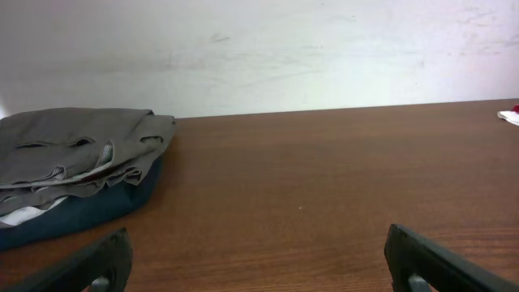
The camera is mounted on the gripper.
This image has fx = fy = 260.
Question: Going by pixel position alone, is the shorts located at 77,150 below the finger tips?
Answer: no

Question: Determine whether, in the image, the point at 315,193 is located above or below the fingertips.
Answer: above

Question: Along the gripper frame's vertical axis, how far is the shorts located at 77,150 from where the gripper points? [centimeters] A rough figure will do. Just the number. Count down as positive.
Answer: 9

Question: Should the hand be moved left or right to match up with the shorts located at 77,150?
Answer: left

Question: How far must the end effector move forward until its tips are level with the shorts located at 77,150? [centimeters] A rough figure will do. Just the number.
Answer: 25

